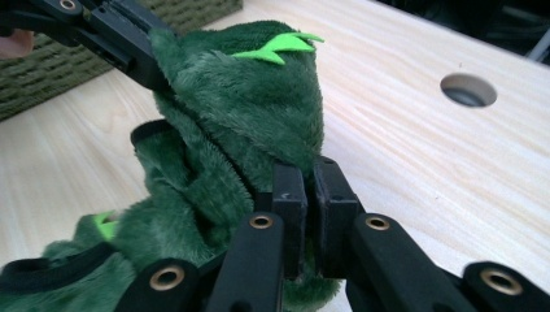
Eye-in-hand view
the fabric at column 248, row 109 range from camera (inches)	3.6
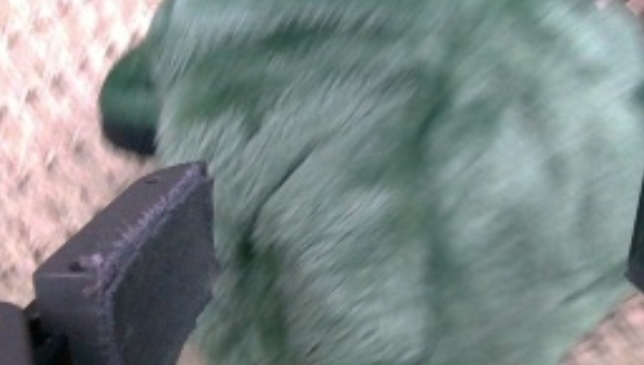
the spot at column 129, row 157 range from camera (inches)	7.7
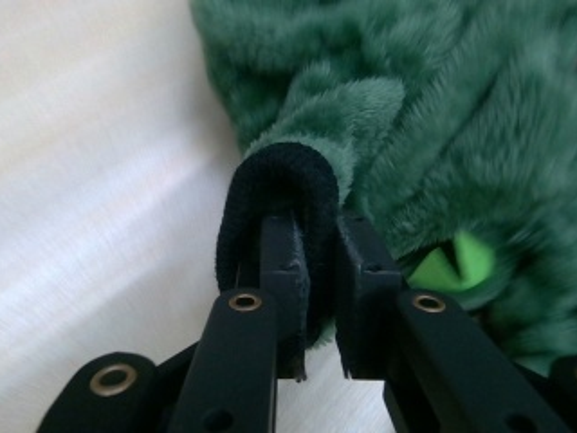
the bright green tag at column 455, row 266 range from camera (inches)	4.2
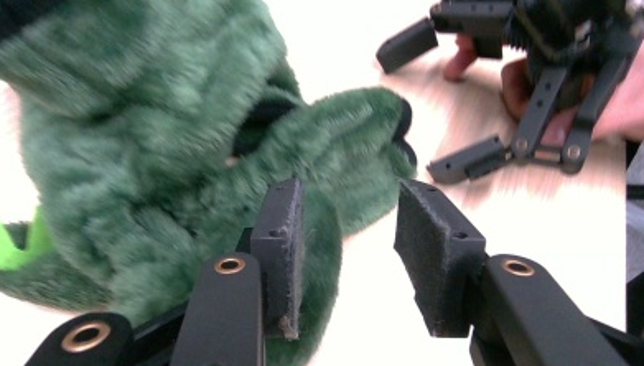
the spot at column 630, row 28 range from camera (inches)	6.5
